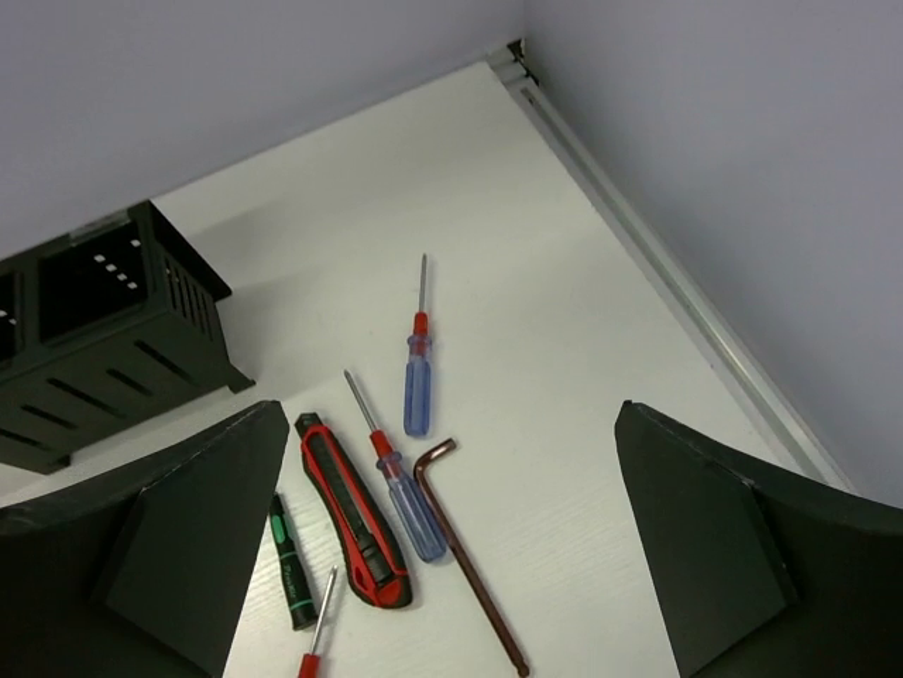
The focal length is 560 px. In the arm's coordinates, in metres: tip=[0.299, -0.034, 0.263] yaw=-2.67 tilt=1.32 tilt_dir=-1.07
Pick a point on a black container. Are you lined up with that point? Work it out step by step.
Black container: at (110, 332)
Going straight down, the gripper lands at: (504, 537)
Gap right in the picture ≈ -0.240 m
Gap up in the picture ≈ 0.113 m
Picture right, in the arm's axes = (cos(yaw), sin(yaw)) = (cos(-2.67), sin(-2.67)) = (-0.891, -0.454)
Picture up, in the arm's axes = (-sin(yaw), cos(yaw)) = (0.454, -0.891)
Move = gap right * picture right + gap up * picture up = -0.240 * (-0.891, -0.454) + 0.113 * (0.454, -0.891) = (0.265, 0.008) m
Goal = tip + move = (0.299, -0.034) + (0.265, 0.008) = (0.564, -0.026) m
Distance to move = sqrt(0.265^2 + 0.008^2) = 0.265 m
Lined up (within 0.02 m)? 0.265 >= 0.02, so no
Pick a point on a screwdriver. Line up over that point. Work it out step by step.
Screwdriver: at (415, 514)
Going straight down, the gripper lands at: (504, 537)
Gap right in the picture ≈ -0.061 m
Gap up in the picture ≈ 0.015 m
Picture right, in the arm's axes = (cos(yaw), sin(yaw)) = (cos(-2.67), sin(-2.67)) = (-0.891, -0.454)
Picture up, in the arm's axes = (-sin(yaw), cos(yaw)) = (0.454, -0.891)
Move = gap right * picture right + gap up * picture up = -0.061 * (-0.891, -0.454) + 0.015 * (0.454, -0.891) = (0.061, 0.014) m
Goal = tip + move = (0.299, -0.034) + (0.061, 0.014) = (0.360, -0.020) m
Distance to move = sqrt(0.061^2 + 0.014^2) = 0.063 m
Lined up already (within 0.02 m)? 0.063 >= 0.02, so no
